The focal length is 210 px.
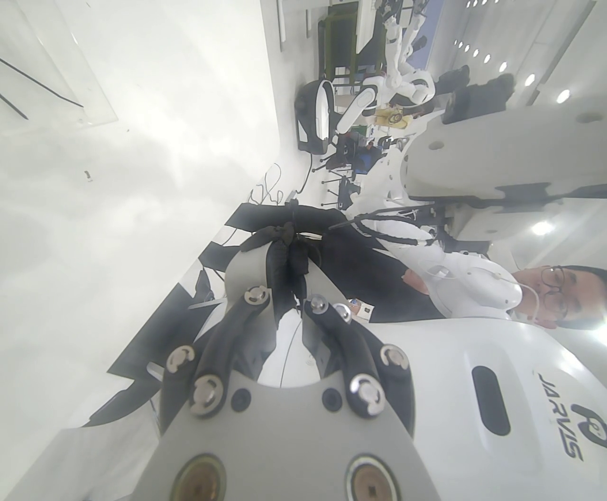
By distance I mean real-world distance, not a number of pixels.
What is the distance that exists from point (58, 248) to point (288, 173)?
2.47 meters

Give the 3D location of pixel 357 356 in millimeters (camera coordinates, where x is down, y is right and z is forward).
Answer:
(35, 22, 70)

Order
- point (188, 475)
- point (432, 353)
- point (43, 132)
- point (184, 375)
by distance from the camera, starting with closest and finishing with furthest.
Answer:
point (188, 475) → point (184, 375) → point (43, 132) → point (432, 353)

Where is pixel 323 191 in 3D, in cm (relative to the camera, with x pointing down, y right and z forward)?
(-110.0, 60.4, 407.7)

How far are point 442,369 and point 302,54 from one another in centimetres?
294.0

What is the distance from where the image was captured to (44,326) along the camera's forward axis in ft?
0.75

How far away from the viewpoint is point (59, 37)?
203 mm

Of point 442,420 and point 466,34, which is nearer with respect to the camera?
point 442,420

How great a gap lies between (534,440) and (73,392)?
1.713ft

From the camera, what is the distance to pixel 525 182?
0.06m

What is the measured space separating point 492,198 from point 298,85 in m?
2.85

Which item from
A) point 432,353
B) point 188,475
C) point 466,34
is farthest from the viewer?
point 466,34

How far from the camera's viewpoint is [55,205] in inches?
8.71

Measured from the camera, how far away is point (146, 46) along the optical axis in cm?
27.4

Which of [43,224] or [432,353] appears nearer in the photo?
[43,224]

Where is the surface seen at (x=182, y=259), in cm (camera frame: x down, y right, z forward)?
(2.0, -20.3, 39.3)

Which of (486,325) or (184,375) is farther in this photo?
(486,325)

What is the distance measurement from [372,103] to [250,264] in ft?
9.04

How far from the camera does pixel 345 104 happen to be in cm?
272.1

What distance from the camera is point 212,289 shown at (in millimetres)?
1009

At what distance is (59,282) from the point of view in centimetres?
23.5

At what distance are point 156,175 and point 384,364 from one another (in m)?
0.37

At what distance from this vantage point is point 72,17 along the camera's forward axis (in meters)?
0.21
